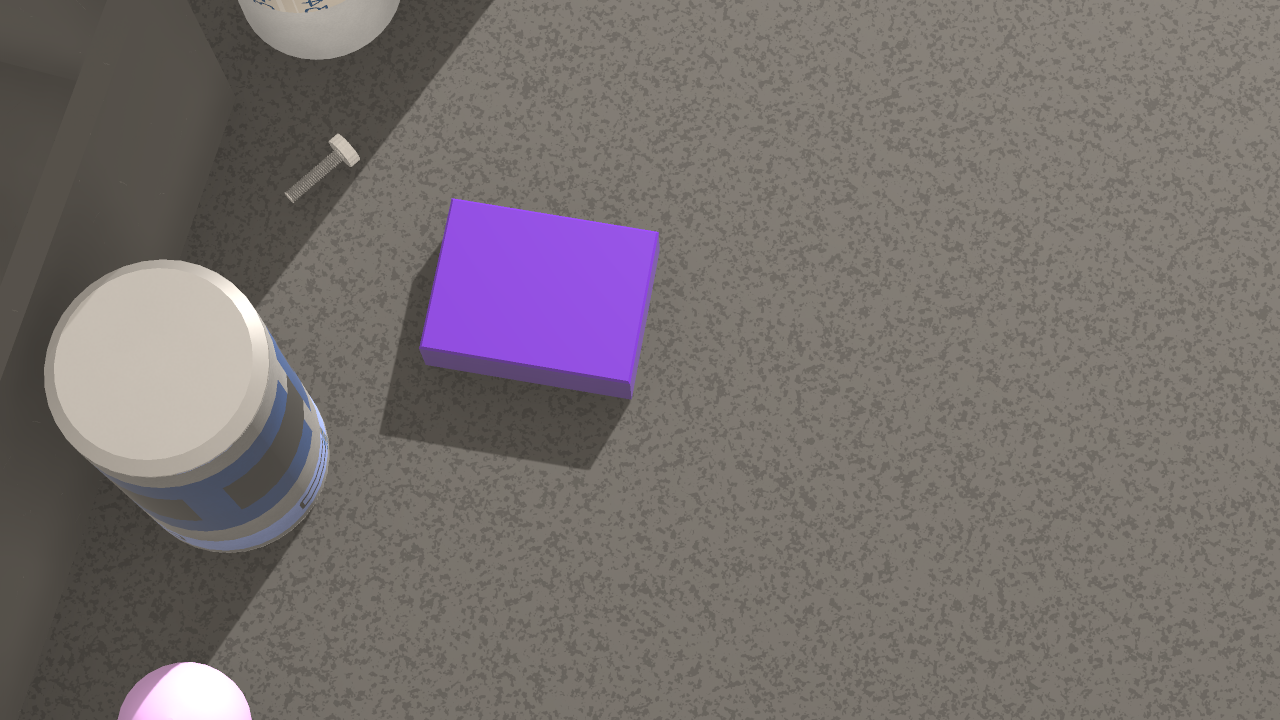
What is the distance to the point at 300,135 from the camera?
803 millimetres

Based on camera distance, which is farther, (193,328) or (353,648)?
(353,648)

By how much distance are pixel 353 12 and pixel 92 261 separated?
0.140 meters

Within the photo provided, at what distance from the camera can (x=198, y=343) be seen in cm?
65.4

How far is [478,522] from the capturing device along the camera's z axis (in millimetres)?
762

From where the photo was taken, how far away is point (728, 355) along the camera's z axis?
777 mm

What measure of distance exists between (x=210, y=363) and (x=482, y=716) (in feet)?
0.543

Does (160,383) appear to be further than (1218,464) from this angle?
No

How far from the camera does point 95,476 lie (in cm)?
76.2

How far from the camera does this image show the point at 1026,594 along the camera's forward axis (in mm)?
751

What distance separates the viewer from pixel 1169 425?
0.766m

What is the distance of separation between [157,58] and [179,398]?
127mm

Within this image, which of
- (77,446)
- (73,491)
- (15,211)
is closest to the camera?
(77,446)

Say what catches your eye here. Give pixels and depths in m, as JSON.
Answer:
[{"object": "bolt", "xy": [325, 166], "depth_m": 0.791}, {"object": "can", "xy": [187, 405], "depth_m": 0.649}]

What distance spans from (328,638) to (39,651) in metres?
0.097

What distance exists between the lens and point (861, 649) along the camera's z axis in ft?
2.453

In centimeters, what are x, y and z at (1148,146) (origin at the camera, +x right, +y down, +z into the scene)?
(18.0, -7.5, 79.4)

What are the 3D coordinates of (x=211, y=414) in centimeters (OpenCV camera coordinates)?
(-12.4, 1.6, 64.8)
